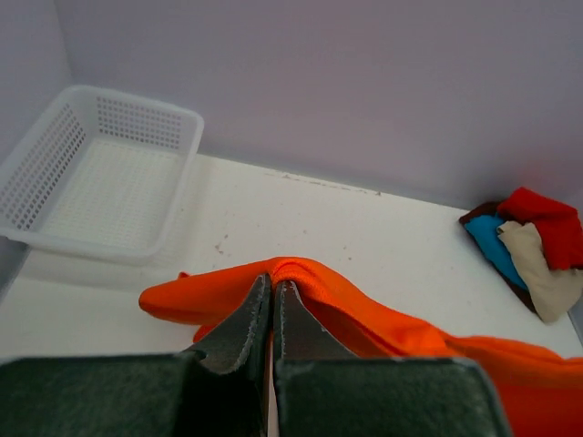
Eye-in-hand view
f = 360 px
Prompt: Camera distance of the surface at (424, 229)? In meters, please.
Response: 0.839 m

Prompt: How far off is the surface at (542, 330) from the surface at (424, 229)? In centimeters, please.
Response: 32.4 cm

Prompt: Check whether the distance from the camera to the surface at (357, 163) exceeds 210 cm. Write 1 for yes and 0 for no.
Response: 0

